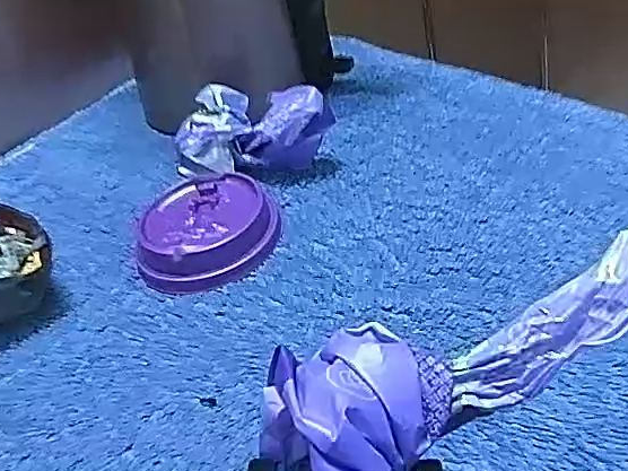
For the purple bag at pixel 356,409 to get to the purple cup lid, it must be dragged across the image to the left.
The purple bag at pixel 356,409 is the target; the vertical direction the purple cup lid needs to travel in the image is down.
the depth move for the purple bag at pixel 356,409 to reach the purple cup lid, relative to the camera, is farther
